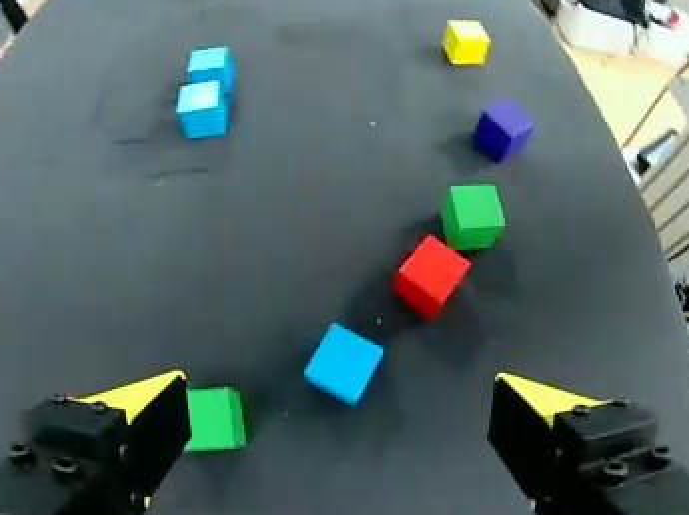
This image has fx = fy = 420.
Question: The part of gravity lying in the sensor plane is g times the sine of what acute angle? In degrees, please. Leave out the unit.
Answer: 25

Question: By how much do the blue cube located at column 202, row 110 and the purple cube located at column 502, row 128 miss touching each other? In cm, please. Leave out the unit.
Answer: 18

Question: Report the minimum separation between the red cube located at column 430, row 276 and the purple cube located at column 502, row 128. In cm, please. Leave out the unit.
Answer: 10

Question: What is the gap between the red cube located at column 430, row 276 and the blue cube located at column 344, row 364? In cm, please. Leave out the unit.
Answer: 4

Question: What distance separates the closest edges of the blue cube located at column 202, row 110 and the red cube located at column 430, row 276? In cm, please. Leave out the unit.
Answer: 17

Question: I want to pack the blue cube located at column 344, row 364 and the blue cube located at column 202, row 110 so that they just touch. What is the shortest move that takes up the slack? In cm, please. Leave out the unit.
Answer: 17

